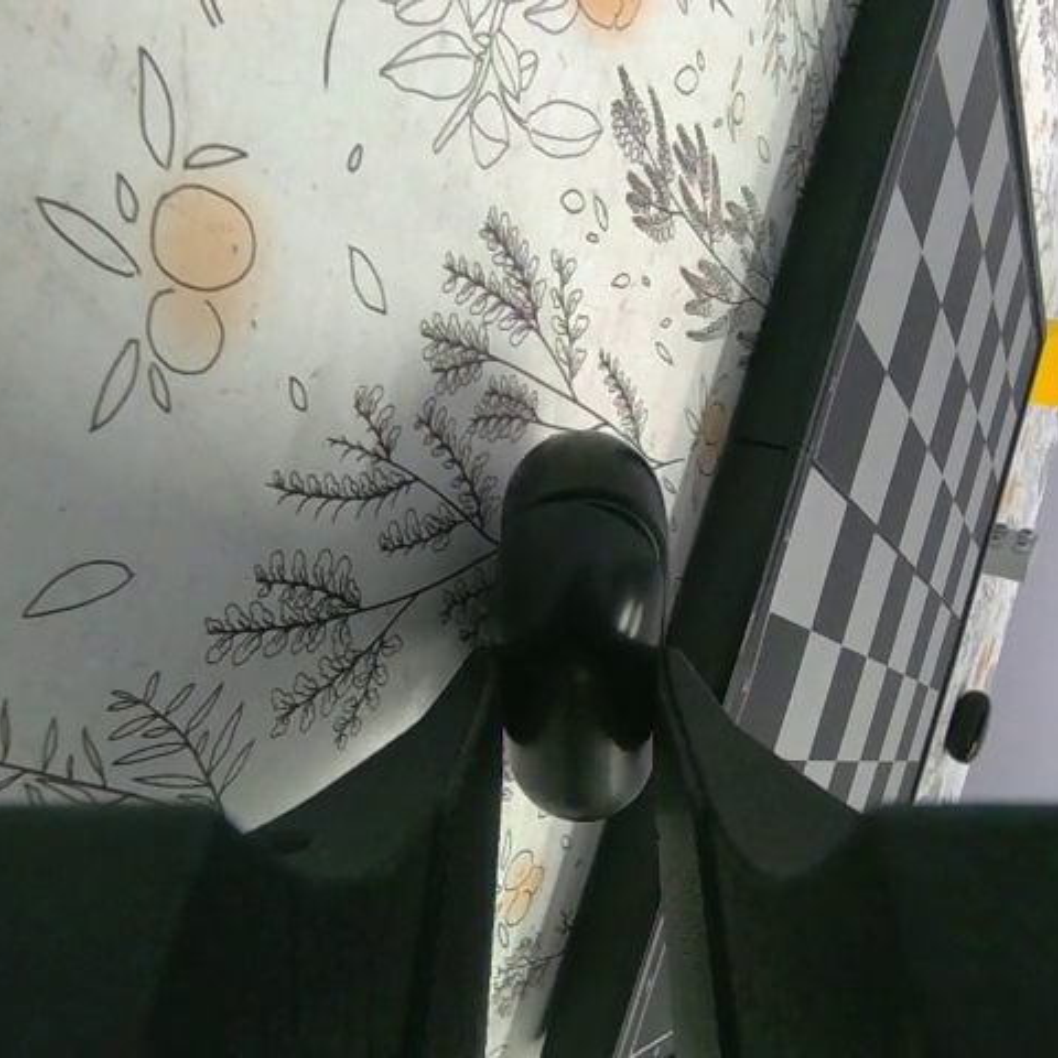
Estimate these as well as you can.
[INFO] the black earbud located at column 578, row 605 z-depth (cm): 12.3
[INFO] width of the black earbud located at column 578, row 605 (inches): 0.9
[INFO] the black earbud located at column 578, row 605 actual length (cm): 5.7
